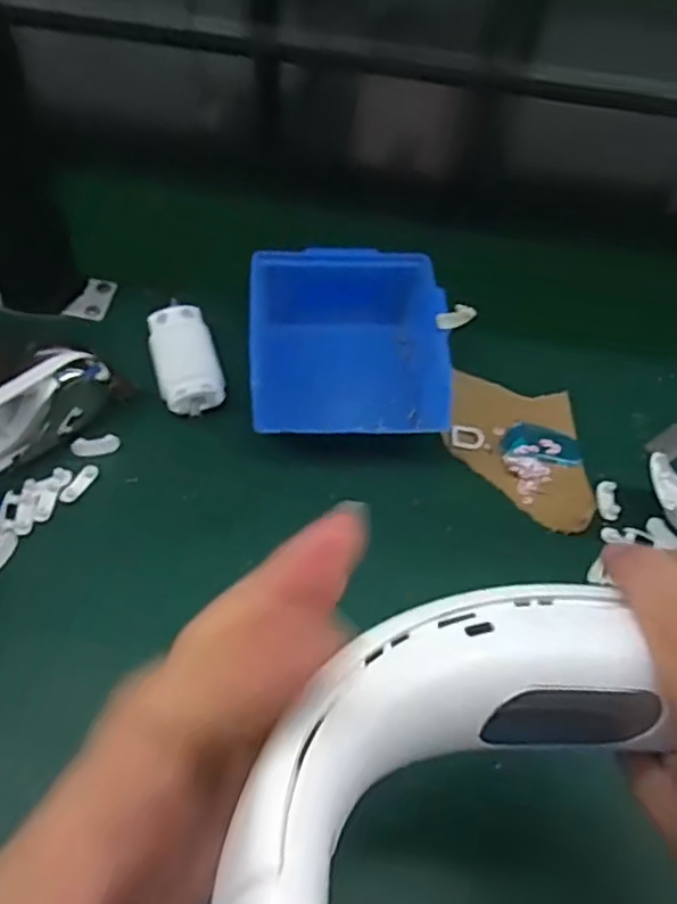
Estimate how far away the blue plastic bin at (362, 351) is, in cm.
46.4
